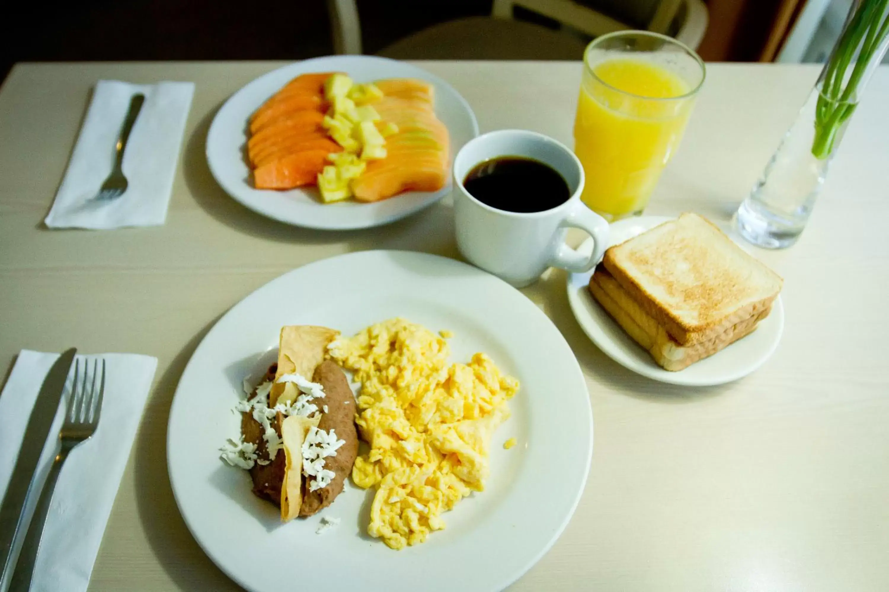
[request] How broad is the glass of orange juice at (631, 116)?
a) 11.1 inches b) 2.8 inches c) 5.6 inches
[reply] b)
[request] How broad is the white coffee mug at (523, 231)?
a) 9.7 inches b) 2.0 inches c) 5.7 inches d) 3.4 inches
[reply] d)
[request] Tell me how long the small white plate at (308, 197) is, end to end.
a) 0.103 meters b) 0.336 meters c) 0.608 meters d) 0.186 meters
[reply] d)
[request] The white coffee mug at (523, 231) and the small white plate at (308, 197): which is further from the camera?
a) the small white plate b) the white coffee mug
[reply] a)
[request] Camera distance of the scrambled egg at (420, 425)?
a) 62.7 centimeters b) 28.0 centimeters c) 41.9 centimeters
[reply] c)
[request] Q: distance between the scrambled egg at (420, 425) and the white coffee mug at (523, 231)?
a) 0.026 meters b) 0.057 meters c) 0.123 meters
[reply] c)
